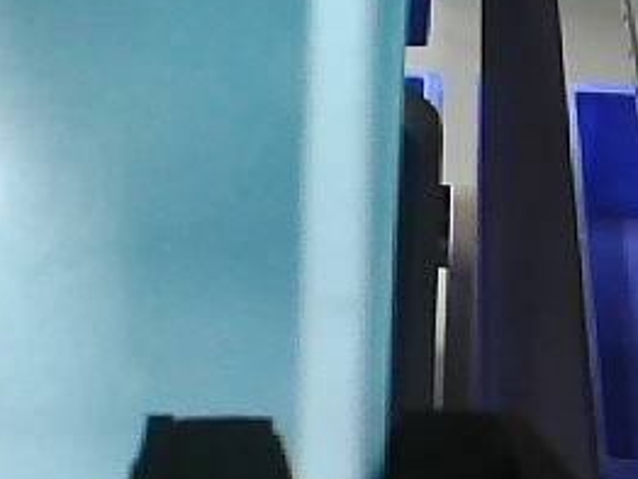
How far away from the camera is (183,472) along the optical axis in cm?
10.0

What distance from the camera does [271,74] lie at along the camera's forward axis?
222 millimetres

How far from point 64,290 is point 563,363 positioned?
0.261 meters

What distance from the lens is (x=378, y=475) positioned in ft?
0.324

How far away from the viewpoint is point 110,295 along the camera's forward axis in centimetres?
22.7

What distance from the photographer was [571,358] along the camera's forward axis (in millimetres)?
446

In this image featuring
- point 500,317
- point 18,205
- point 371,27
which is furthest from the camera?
point 500,317

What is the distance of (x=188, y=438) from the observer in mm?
104

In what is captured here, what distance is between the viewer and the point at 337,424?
9.6 cm

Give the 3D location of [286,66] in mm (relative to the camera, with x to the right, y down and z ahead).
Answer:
(-6, -33, 225)

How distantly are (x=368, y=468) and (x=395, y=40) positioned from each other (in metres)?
0.036

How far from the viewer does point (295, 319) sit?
0.243 metres

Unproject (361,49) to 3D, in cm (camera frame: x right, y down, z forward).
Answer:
(0.4, -1.6, 10.1)

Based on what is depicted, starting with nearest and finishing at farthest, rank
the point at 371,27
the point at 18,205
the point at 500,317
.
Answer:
the point at 371,27 → the point at 18,205 → the point at 500,317

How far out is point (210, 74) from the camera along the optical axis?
0.215m

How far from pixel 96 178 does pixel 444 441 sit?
12.7 cm

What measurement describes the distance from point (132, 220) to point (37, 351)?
32 mm

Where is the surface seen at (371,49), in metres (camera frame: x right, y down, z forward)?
(0.004, -0.016, 0.101)

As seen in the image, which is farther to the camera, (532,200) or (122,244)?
(532,200)

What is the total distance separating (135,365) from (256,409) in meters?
0.029

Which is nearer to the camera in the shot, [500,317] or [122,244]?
[122,244]
